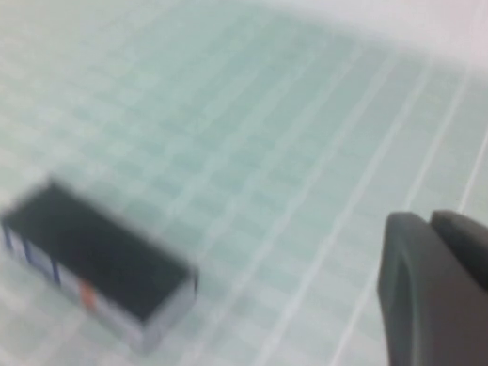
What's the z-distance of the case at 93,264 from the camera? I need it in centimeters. 48.9 centimeters
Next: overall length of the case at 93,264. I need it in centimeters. 18.5 centimeters
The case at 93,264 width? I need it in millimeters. 78 millimeters
